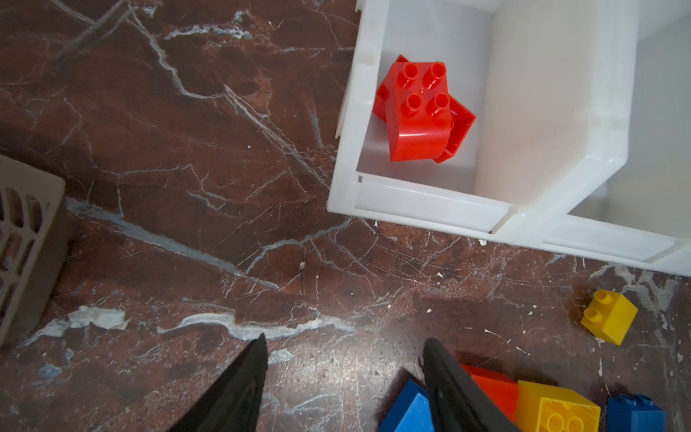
(1) Tell me the name of whichever is closer to the gripper's fingertips, the yellow lego @ x=610, y=312 or the red lego @ x=495, y=383.
Solution: the red lego
(2) To reach the yellow lego @ x=610, y=312, which vertical direction in the picture must the blue lego @ x=409, y=417 travel?
Solution: up
(3) Does the gripper lie to the right of the blue lego @ x=409, y=417 in the frame? Yes or no?
Solution: no
(4) Would the fingertips stop short of being level with the blue lego @ x=409, y=417 if the gripper moved 1 cm the way it points? Yes or no?
Solution: yes
